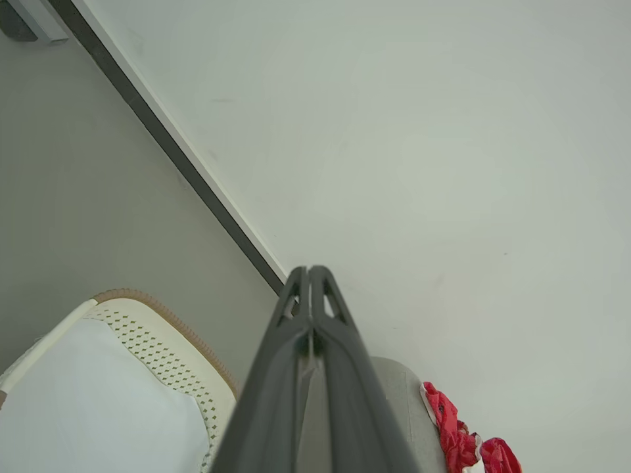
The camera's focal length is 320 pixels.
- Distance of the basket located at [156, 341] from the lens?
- 44.1 cm
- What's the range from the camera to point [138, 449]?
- 40.0 cm
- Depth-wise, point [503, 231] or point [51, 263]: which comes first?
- Point [51, 263]
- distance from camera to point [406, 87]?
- 62.0 cm
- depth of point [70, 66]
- 59.2 cm
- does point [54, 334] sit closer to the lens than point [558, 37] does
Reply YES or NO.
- YES
